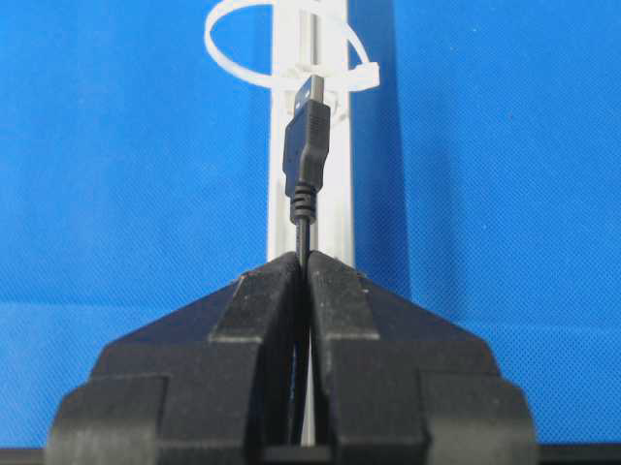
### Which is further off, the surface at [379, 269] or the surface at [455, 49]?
the surface at [455, 49]

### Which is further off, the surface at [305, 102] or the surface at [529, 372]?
the surface at [529, 372]

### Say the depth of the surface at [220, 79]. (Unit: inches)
10.7 inches

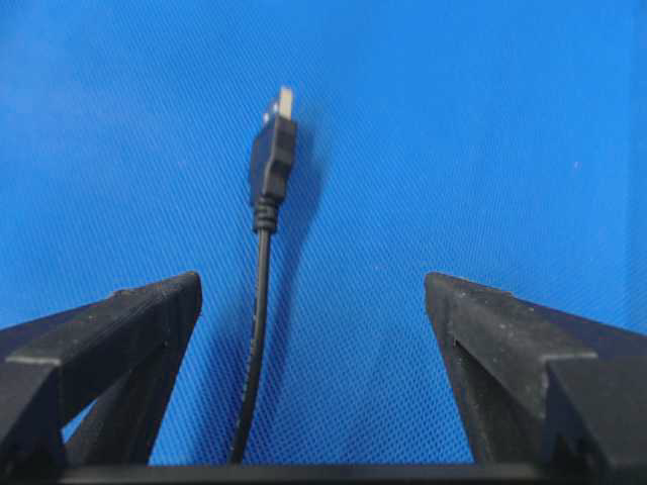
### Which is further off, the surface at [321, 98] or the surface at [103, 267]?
the surface at [321, 98]

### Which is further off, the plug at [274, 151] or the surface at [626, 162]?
the surface at [626, 162]

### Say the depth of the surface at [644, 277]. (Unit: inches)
7.2 inches

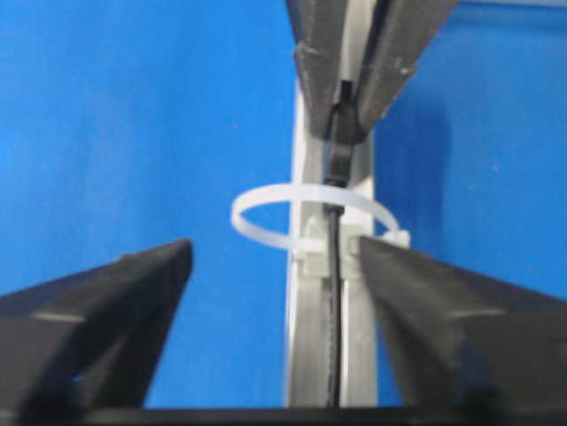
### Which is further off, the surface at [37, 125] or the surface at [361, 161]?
the surface at [37, 125]

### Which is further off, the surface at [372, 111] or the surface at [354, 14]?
the surface at [354, 14]

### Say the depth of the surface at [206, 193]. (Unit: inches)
9.5 inches

